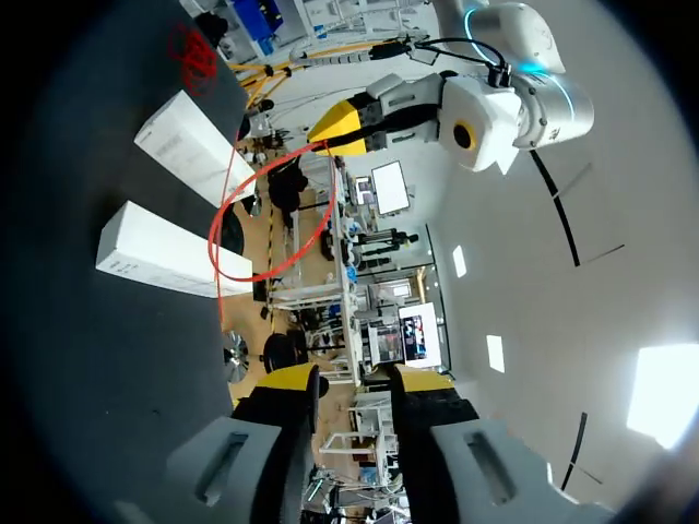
Range to the surface at <518, 185>? A rough figure will do.
Answer: 1.9 meters
camera to the surface at <175, 349> distance pls
A rough figure will do.
Answer: 0.3 meters
In this picture, how far from the camera is the surface at <174, 158>? A rough figure will do.
Answer: 0.3 meters
